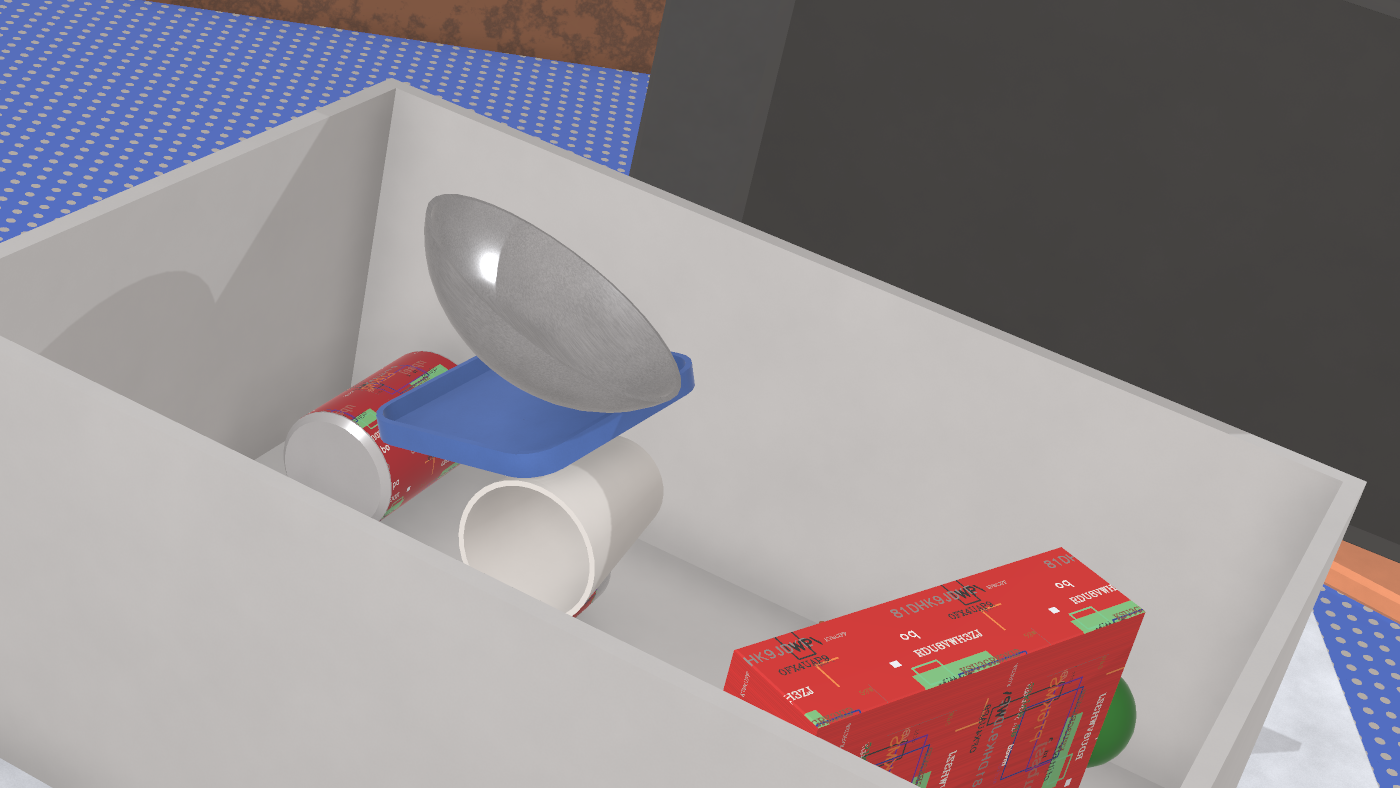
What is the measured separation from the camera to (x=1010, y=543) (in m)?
1.205

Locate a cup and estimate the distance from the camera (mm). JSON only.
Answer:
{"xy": [547, 536], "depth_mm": 1182}

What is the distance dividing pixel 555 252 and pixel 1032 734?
14.63 inches

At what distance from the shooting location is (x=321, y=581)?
35.74 inches

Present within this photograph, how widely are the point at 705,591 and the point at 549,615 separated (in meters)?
0.430

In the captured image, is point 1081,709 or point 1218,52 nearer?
point 1081,709

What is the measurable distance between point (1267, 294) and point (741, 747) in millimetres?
545

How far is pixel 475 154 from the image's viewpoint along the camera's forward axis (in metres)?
1.274

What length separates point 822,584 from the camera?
127.3 cm

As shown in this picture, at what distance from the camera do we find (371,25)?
4219 millimetres

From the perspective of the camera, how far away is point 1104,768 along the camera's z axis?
4.005 ft

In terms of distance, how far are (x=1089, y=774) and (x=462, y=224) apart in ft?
1.506

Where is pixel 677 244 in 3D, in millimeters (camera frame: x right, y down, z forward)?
(-13, -84, 1233)

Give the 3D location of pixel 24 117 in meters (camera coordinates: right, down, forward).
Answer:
(-1.113, -0.456, 3.599)

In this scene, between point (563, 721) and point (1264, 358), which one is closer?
point (563, 721)

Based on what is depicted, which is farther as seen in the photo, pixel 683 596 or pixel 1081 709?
pixel 683 596

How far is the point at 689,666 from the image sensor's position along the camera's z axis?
122.1 cm

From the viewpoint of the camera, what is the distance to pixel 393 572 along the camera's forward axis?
887 millimetres
